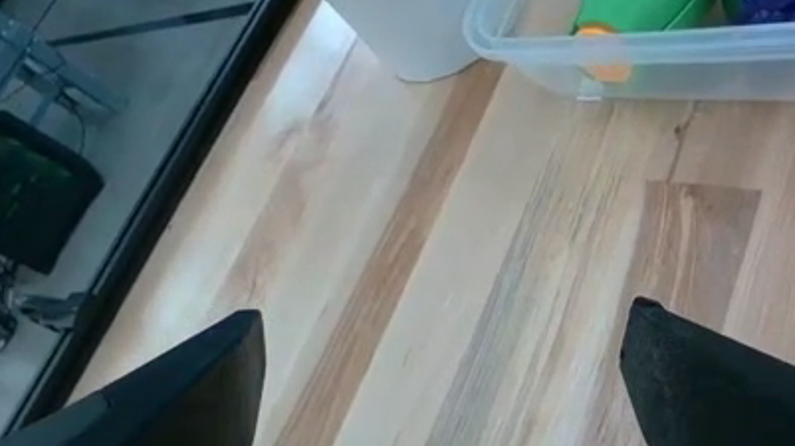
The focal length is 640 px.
If the end effector wanted to touch the plant pot at (401, 0), how should it shift along each of its own axes, in meters? Positive means left and down and forward.
Answer:
0.000, -0.051, 0.228
